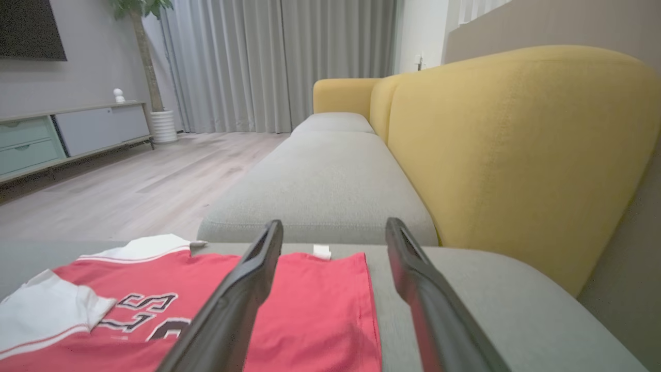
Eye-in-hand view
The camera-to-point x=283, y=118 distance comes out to 3.49m.
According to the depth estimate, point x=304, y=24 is 3.02m from the camera.
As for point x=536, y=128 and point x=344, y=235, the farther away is point x=344, y=235.
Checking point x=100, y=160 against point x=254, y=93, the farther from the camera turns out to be point x=254, y=93.
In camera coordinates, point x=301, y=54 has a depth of 3.17m.
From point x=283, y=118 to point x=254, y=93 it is 0.49m.
